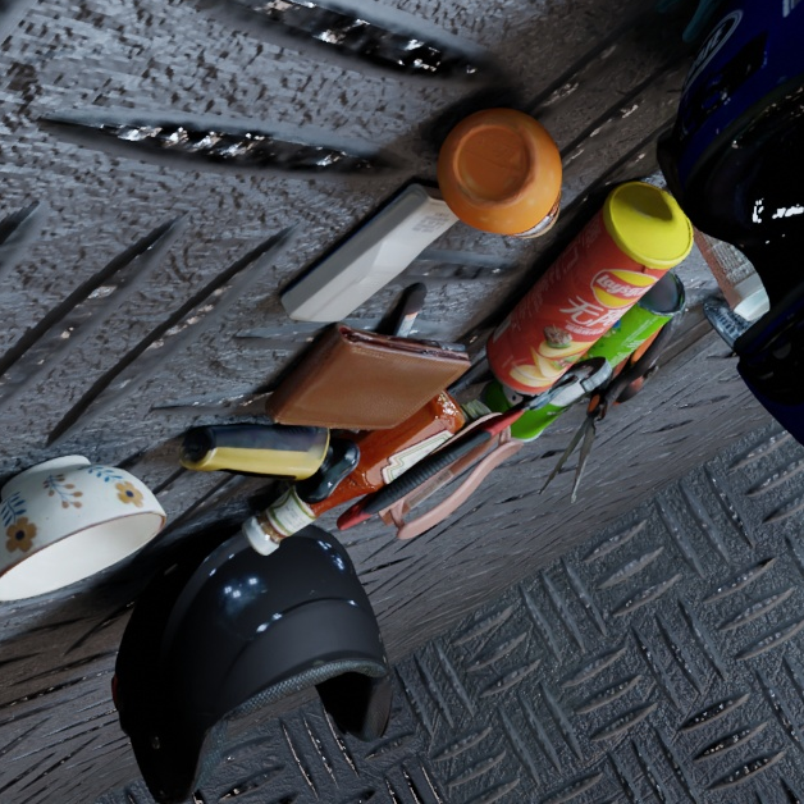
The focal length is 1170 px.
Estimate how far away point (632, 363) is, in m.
1.17
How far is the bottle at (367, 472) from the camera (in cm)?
99.3
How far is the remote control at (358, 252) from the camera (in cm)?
69.9
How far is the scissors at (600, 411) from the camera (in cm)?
108.4
